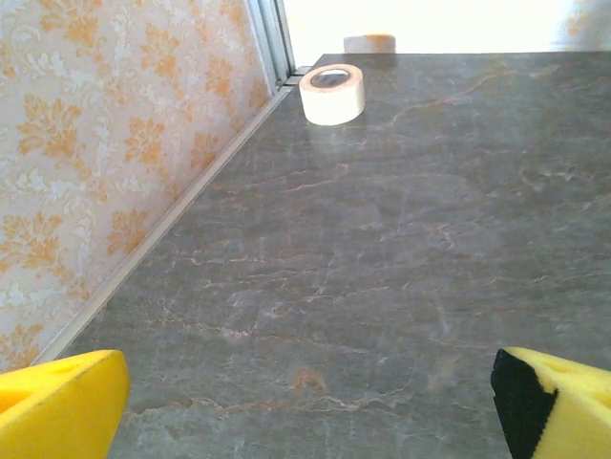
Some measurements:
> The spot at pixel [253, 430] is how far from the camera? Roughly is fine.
The camera is 20 cm from the spot at pixel [253, 430].
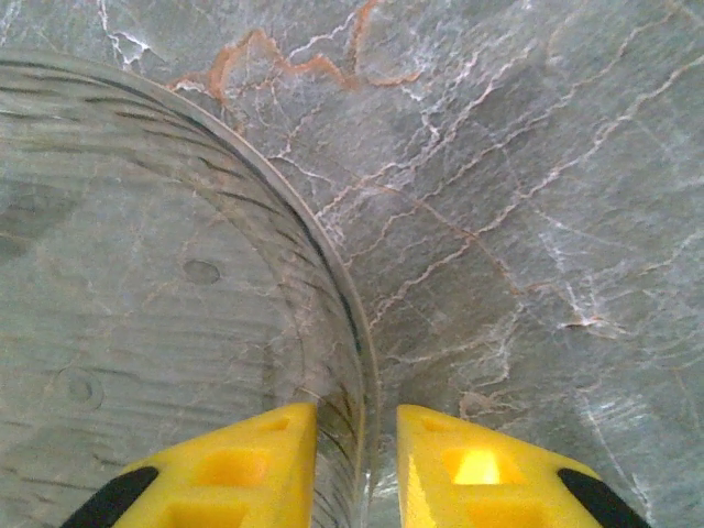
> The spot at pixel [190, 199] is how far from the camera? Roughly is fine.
The camera is 9 cm from the spot at pixel [190, 199].
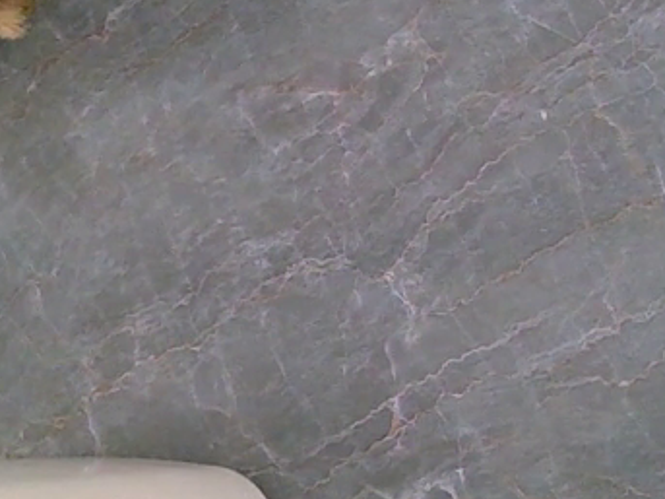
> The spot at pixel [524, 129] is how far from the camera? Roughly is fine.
The camera is 25 cm from the spot at pixel [524, 129].
